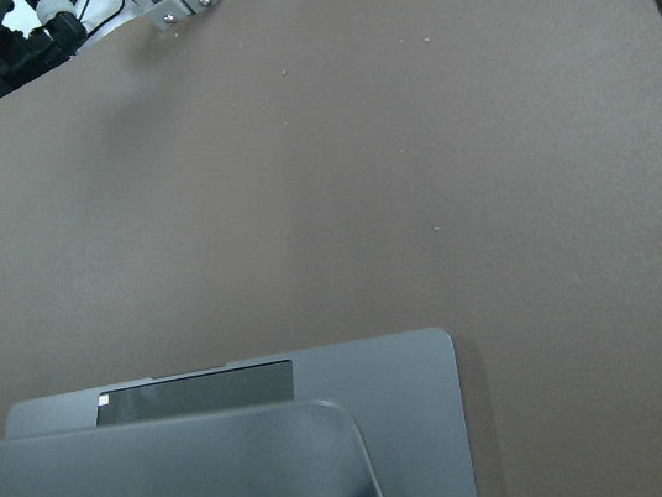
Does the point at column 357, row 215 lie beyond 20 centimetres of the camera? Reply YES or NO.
YES
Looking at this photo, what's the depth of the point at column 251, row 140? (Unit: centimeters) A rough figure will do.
It's roughly 38 centimetres from the lens.
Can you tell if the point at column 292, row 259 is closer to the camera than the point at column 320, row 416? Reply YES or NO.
NO
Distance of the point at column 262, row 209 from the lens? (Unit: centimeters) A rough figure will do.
35 centimetres from the camera.
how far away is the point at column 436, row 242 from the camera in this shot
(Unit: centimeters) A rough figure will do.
I'd say 30 centimetres.
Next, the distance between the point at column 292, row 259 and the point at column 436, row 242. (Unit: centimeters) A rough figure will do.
Just about 9 centimetres.
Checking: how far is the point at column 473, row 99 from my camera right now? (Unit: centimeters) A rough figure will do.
It's roughly 32 centimetres from the lens.
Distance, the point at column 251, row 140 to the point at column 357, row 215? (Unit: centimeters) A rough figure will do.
Roughly 10 centimetres.
